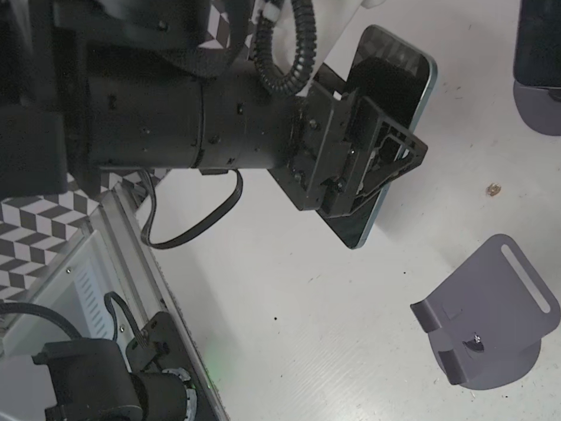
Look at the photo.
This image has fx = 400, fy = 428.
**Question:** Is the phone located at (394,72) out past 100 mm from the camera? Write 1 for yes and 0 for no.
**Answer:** 1

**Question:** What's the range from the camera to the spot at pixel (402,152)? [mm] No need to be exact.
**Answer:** 258 mm.

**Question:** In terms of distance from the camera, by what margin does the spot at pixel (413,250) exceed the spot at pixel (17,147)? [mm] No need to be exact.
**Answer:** 191 mm.

